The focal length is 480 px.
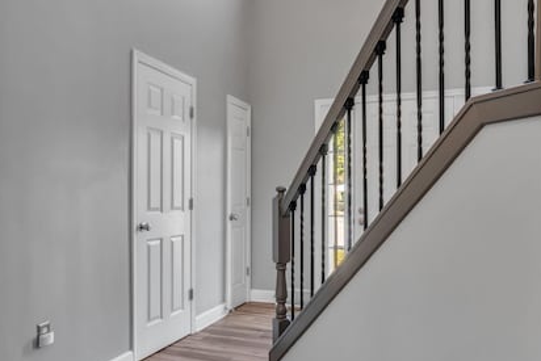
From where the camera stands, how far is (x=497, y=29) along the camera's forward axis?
132 centimetres

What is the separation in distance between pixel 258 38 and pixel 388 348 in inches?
161

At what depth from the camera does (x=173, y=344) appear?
3.55 meters

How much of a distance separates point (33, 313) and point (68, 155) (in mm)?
832

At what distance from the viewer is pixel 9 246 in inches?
87.2

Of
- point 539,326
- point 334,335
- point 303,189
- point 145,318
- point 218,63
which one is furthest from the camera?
point 218,63

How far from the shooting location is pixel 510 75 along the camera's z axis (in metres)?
4.10

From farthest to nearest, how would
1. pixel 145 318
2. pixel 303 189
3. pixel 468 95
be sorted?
1. pixel 145 318
2. pixel 303 189
3. pixel 468 95

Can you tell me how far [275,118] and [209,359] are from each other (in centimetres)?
261

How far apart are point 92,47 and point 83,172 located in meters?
0.73

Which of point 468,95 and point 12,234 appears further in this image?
point 12,234

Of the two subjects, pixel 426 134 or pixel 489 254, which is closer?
pixel 489 254

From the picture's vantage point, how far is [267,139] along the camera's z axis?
16.5 ft

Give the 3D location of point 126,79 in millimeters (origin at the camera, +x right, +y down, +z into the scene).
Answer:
(-921, -644, 3089)

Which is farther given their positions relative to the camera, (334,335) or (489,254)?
(334,335)

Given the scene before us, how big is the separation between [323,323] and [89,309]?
142 centimetres

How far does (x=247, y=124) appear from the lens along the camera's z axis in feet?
16.4

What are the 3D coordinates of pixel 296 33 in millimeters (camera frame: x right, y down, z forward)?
(260, -1502, 4982)

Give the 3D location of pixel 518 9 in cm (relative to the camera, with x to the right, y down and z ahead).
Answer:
(212, -146, 421)

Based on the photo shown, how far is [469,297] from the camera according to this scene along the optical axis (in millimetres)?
1308

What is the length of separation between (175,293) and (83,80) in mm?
1710

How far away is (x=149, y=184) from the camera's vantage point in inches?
131

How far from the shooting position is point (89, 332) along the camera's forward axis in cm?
272
